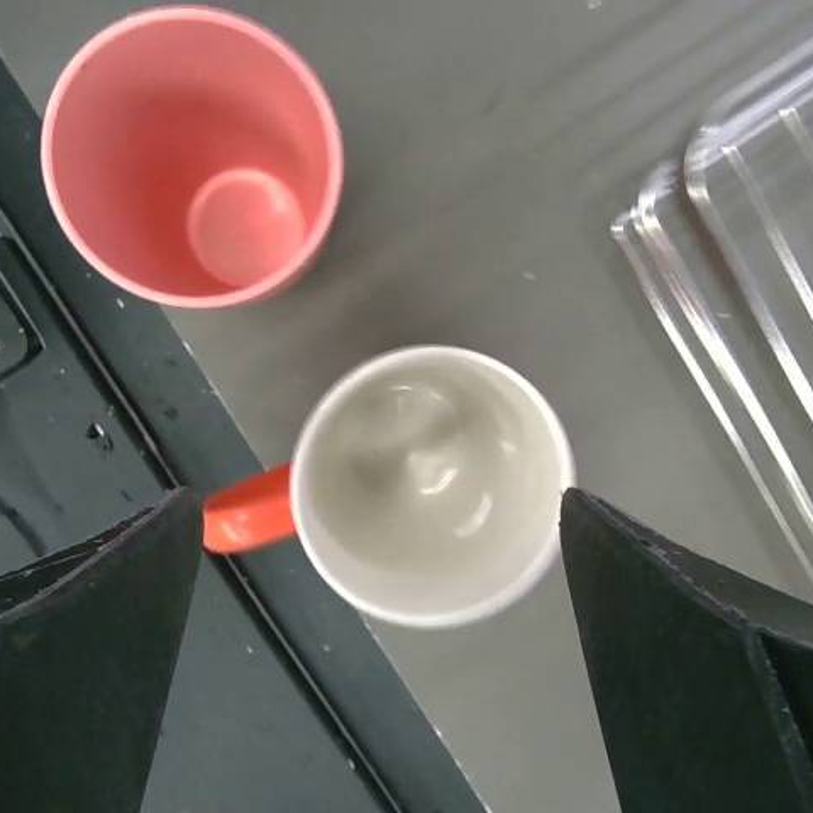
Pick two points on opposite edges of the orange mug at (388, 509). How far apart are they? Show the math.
Actual span ≈ 7.8 cm
Opposite edges: (352, 601), (452, 348)
Span in pixels = √((452 - 352)² + (601 - 348)²) = 272 px
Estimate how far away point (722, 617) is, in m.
0.080
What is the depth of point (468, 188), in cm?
28.3
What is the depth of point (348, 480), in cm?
29.2
